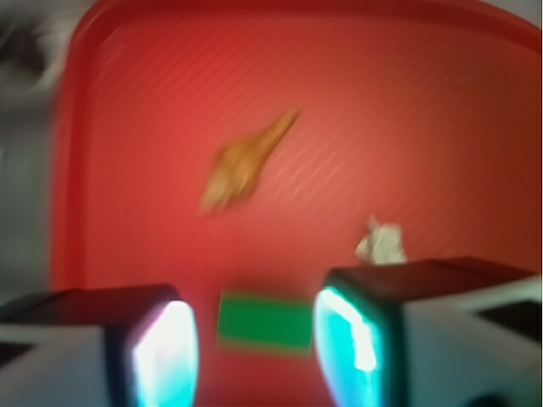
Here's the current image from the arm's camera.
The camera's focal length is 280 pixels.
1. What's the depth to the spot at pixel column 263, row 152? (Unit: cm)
It's 17.5 centimeters away.
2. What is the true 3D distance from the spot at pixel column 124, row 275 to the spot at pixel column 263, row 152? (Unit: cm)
Looks like 12.1 centimeters.
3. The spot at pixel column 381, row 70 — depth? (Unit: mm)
173 millimeters from the camera.
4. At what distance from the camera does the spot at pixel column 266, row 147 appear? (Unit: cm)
Roughly 17.5 centimeters from the viewpoint.
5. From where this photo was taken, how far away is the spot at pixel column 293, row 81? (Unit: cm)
The camera is 17.6 centimeters from the spot at pixel column 293, row 81.
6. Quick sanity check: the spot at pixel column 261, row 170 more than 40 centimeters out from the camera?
No.
